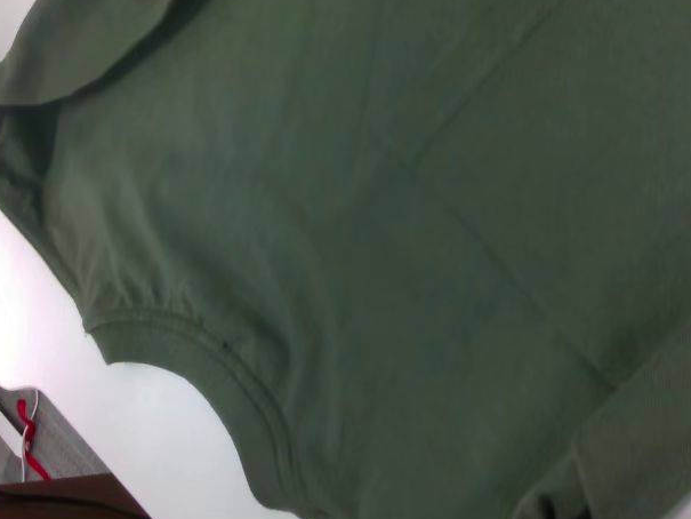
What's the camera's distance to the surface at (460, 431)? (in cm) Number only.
23.1
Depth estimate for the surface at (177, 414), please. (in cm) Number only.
33.3
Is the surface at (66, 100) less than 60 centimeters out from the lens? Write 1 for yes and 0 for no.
1
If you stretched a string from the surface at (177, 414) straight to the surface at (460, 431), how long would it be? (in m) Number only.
0.158
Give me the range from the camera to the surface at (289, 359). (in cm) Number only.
28.7
